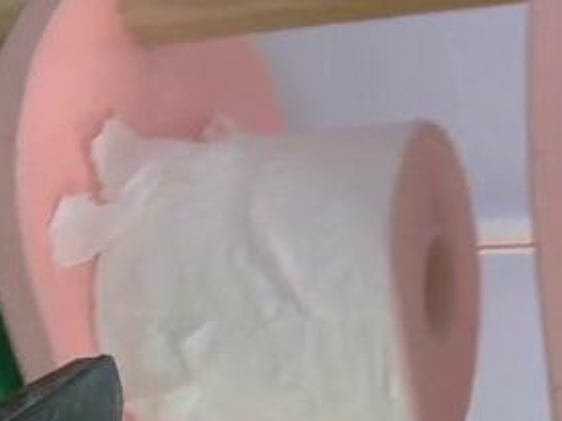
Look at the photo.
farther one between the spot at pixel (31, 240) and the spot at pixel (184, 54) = The spot at pixel (184, 54).
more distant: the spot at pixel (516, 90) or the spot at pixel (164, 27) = The spot at pixel (516, 90).
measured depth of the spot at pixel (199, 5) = 0.30 m.
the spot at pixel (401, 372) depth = 0.26 m.
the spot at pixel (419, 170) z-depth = 0.29 m.
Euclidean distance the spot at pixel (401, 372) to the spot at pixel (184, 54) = 0.16 m.
